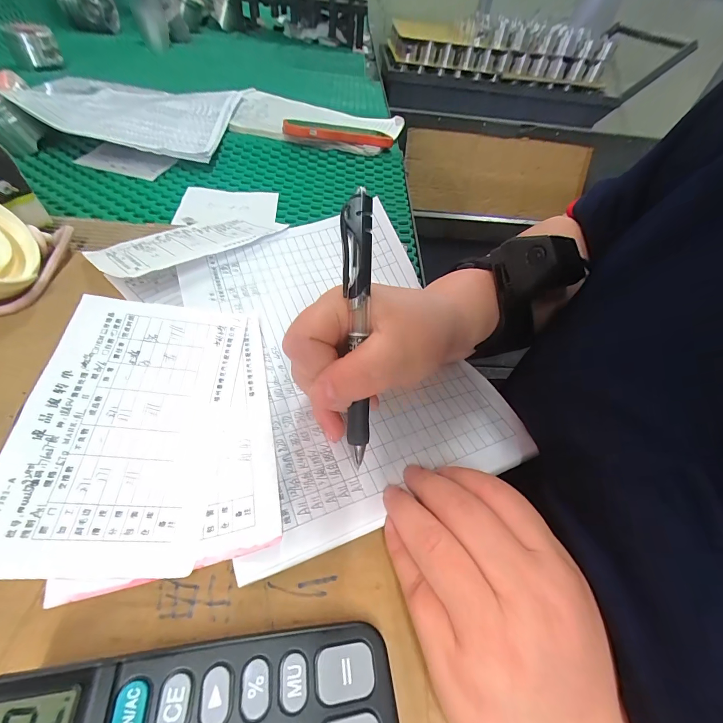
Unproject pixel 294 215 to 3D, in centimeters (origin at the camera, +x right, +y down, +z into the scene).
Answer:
(-7.9, -17.1, 40.6)

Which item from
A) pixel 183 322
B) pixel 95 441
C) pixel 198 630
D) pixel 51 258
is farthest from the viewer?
pixel 51 258

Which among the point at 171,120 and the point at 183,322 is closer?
the point at 183,322

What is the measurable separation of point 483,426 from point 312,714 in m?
0.166

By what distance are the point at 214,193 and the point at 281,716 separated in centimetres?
46.3

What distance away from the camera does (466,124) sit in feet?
4.571

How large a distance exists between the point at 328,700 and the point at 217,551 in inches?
2.99

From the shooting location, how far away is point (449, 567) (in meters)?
0.139

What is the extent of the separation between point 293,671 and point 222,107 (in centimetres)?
68.4

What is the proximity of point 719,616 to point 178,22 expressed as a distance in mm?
1602

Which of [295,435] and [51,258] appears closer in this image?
[295,435]

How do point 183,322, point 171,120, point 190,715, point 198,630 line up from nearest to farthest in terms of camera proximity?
point 190,715 < point 198,630 < point 183,322 < point 171,120

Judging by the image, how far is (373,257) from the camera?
1.024 ft

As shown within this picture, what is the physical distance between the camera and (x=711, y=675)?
0.342ft

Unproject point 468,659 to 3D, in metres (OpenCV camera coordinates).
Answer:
(0.039, 0.108, 0.126)

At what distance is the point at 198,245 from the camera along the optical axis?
0.989 ft

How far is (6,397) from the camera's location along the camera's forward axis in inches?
8.46

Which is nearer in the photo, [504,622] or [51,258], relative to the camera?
[504,622]

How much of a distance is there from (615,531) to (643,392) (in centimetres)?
6.2

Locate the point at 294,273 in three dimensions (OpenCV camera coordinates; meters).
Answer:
(-0.057, -0.075, 0.295)

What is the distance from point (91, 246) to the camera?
317 mm

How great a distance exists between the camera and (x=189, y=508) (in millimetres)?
175

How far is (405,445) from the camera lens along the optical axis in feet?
0.699
